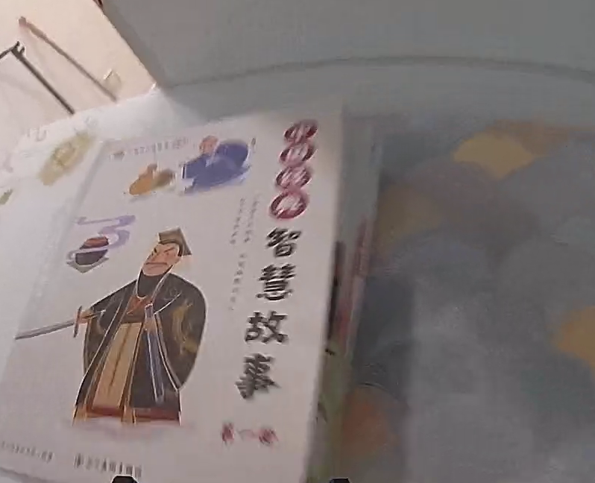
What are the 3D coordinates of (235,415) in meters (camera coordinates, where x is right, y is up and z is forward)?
(-0.022, -0.061, 0.155)

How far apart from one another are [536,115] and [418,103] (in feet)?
0.300

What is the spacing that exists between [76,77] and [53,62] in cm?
12.2

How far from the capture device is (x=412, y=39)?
36.9 cm

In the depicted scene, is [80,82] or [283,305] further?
[80,82]

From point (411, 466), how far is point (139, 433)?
0.118 meters

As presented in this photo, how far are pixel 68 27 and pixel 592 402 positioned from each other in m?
1.916

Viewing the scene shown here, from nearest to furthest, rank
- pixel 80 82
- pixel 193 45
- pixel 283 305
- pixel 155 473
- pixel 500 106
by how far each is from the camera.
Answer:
pixel 155 473, pixel 283 305, pixel 500 106, pixel 193 45, pixel 80 82

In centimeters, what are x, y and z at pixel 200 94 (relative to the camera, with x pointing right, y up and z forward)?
(-9.3, 15.6, 45.6)

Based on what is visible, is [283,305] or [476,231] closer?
[283,305]

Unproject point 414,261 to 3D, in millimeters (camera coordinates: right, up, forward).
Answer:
(64, -9, 251)

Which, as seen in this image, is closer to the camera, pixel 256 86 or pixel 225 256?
pixel 225 256

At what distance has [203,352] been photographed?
17.5cm

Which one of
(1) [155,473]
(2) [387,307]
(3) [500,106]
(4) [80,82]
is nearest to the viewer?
(1) [155,473]

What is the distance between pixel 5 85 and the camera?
1.293m

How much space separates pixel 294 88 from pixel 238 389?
315 millimetres

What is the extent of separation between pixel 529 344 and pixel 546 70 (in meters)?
0.263

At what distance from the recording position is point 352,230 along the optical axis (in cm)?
22.4

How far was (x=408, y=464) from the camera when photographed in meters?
0.184

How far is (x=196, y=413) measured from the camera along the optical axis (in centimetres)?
15.9

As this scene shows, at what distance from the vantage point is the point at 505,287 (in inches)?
8.90

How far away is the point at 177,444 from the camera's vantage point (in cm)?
15.3

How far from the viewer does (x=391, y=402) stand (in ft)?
0.673
